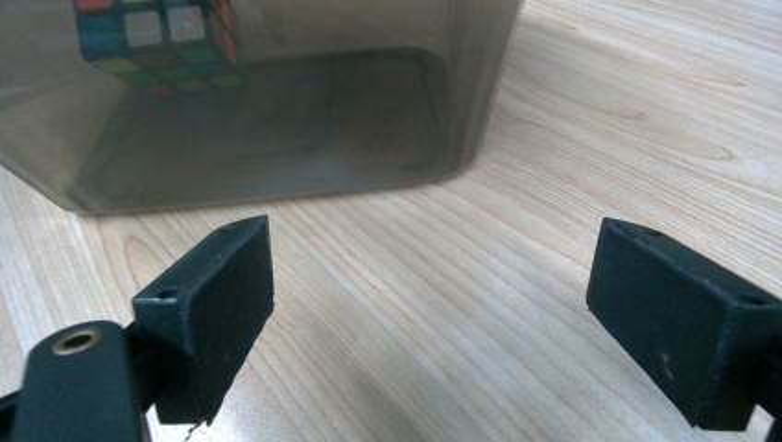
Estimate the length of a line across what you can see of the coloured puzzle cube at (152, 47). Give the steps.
Physical size ~ 4.2 cm
Opposite edges: (82, 47), (235, 47)
Size in the image = 235 - 82 = 153 px
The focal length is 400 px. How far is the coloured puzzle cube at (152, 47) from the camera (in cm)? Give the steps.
Distance = focal length * physical size / size in the image = 400 * 4.2 / 153 = 11.0 cm
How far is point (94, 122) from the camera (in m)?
0.133
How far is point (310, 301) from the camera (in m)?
0.149
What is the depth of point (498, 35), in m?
0.127
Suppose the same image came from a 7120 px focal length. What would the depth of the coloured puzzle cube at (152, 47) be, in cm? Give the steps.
Distance = focal length * physical size / size in the image = 7120 * 4.2 / 153 = 195.5 cm
